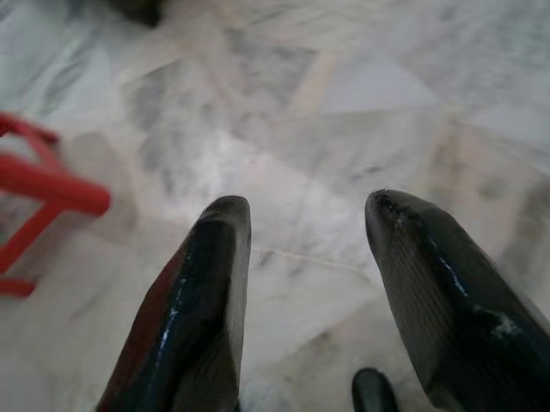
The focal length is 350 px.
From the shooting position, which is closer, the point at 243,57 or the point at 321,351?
the point at 321,351

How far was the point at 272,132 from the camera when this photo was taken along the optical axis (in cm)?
83.6

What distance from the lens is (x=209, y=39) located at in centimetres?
94.5

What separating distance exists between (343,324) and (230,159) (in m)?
0.449

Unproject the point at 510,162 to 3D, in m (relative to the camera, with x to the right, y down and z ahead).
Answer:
(0.538, -0.086, 0.783)

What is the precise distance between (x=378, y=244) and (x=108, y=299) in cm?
88.9

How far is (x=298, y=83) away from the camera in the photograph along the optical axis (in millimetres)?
852

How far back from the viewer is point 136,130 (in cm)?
93.5

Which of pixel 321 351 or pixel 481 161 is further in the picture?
pixel 481 161

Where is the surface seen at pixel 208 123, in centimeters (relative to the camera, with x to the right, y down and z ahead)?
(-16.3, -19.6, 87.8)

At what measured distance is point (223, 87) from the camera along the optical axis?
35.21 inches

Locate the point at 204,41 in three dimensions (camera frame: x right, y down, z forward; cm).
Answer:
(-18.7, -43.3, 94.6)

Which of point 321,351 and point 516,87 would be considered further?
point 516,87

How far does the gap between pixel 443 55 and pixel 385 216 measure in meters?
0.904

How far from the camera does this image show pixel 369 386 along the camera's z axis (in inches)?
24.47

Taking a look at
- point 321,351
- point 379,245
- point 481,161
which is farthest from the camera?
point 481,161

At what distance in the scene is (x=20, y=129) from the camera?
2.886 feet

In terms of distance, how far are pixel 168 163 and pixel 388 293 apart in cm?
85.2

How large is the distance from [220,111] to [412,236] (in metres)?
0.858

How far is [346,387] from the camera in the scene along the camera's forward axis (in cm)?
64.5

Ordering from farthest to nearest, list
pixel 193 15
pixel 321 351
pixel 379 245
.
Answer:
pixel 193 15 > pixel 321 351 > pixel 379 245

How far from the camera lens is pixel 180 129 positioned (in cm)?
89.6

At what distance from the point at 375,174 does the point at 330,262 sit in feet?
0.726
